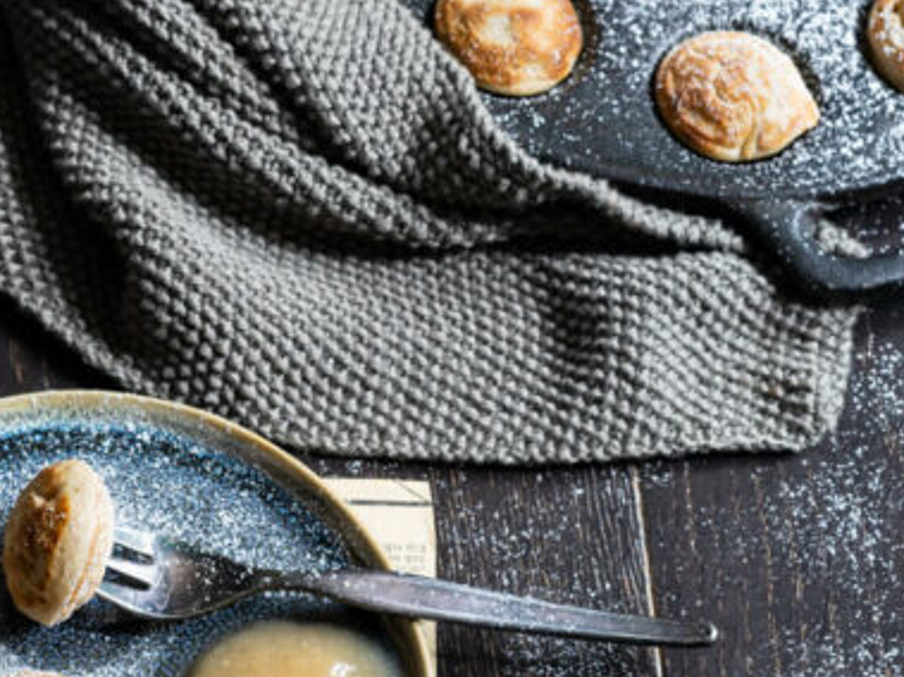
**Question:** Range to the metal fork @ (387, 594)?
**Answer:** About 872 millimeters.

